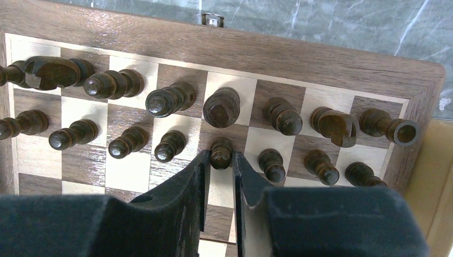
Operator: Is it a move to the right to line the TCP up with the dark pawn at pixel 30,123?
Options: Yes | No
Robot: No
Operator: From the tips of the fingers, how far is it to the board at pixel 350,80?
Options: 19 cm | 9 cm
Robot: 9 cm
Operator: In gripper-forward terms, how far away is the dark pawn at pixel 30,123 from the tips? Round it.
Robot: 1 cm
